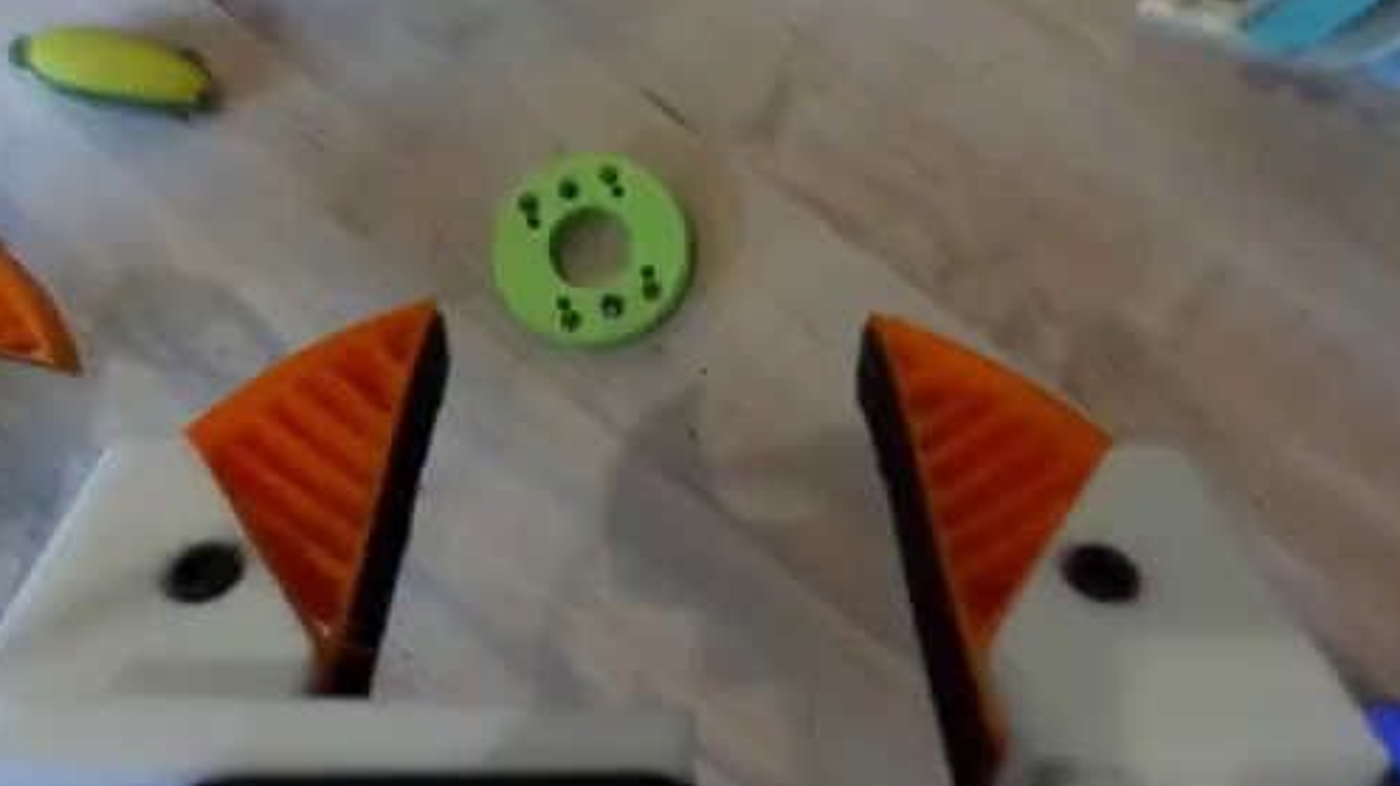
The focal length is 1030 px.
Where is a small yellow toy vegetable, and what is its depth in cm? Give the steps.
Pixel: (116, 69)
Edges: (9, 49), (218, 84)
Size in pixels = sqrt((218 - 9)^2 + (84 - 49)^2) = 212 px
Real size ≈ 10.0 cm
Distance from the camera = focal length * real size / size in pixels = 1030 * 10.0 / 212 = 48.6 cm
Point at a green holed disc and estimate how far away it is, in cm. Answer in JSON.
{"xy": [592, 252], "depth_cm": 48.3}
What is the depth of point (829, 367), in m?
0.472
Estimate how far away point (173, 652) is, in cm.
12.0
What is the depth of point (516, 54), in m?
0.503
